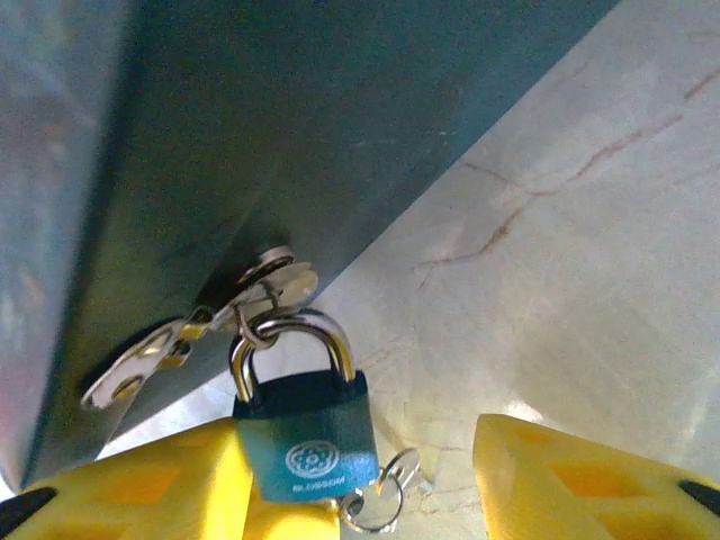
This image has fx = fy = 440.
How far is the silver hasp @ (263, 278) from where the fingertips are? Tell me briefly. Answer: The silver hasp @ (263, 278) lies roughly 4.3cm from the fingertips.
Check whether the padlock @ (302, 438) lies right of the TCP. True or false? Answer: False
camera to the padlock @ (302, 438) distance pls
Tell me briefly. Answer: The z-distance from the camera to the padlock @ (302, 438) is 8.3cm.
